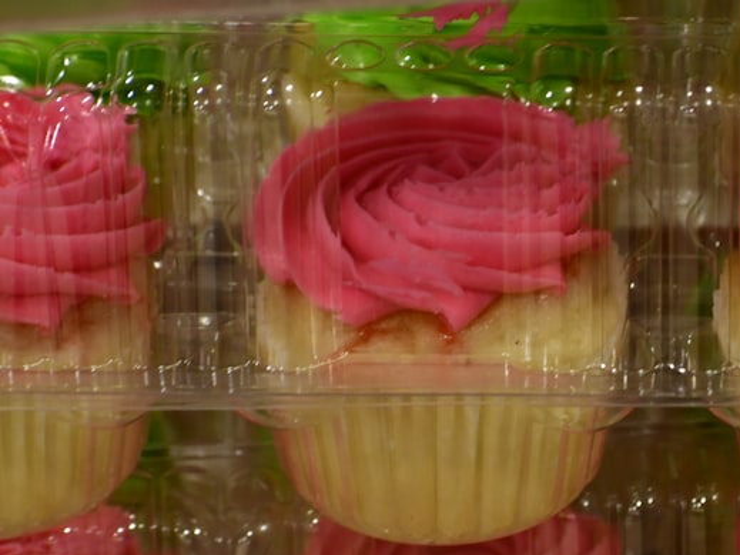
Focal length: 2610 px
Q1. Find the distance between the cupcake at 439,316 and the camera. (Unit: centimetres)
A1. Approx. 46.6 cm.

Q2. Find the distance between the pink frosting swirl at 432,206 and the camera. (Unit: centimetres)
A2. Approx. 46.7 cm.

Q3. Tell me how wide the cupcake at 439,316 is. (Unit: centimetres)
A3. Approx. 6.6 cm.

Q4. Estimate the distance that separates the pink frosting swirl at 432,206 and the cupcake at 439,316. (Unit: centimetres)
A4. Approx. 2.0 cm.

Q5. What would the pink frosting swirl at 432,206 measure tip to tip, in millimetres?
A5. Approx. 68 mm.

